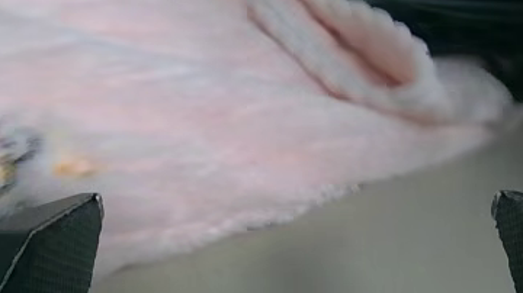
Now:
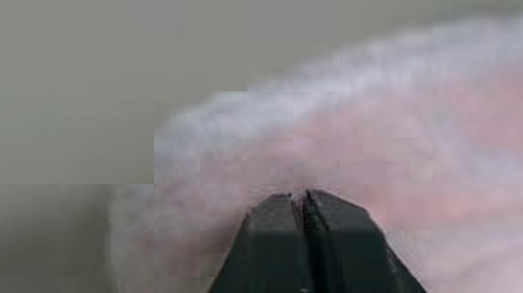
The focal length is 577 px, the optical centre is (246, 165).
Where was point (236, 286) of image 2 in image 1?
on the gripper
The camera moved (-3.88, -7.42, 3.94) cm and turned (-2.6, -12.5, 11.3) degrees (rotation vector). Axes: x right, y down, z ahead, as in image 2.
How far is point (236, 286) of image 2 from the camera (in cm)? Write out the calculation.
Match in image 1: it moves with the camera, so can't triangulate
Estimated depth ≈ 6.9 cm
